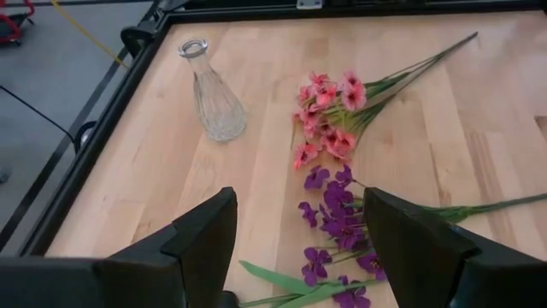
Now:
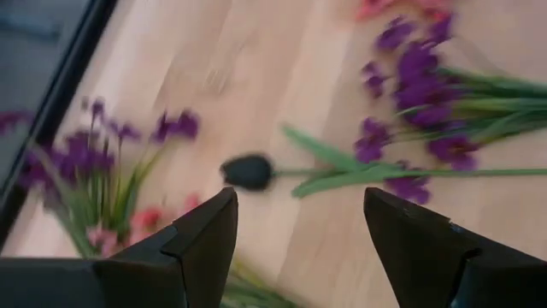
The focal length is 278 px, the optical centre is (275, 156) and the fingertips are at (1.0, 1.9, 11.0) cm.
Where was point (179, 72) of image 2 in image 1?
[150, 222]
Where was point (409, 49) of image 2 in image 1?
[329, 189]
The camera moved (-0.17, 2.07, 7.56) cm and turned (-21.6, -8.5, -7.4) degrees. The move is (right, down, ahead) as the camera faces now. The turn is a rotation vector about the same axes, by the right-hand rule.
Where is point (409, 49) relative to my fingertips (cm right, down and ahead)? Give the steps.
In image 1: (329, 189)
Lens distortion: small
Corrected for the turn = (329, 189) rotated by (21.6, 8.5, 7.4) degrees = (378, 92)
Disparity in y = 92 − 49 = 43 px
Pixels from centre = 92 − 156 = -64 px
Depth = (focal length × move down − pixels from centre × move ahead) / disparity = (278 × 2.07 − (-64) × 7.56) / 43 = (575.46 − (-483.84)) / 43 = 1059.3 / 43 = 24.6 cm
Right of the camera ≈ 12.0 cm
Down from the camera ≈ -9.7 cm
Offset = (right, down, depth) − fingertips = (12.0, -9.7, 24.6) − (1.0, 1.9, 11.0) = (11.0, -11.6, 13.6) cm
Would the fingertips close on that exact spot? no
